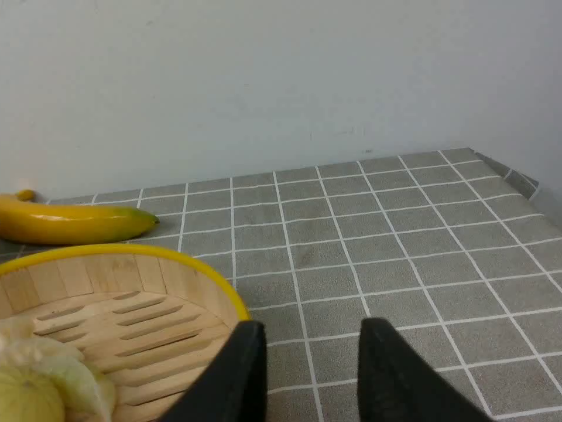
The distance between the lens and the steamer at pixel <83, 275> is 37.6 cm.
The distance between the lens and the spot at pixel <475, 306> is 37.4 cm.
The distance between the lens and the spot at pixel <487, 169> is 55.2 cm.
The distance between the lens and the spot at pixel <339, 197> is 52.3 cm.
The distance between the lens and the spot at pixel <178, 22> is 50.5 cm.
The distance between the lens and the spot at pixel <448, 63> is 54.5 cm.
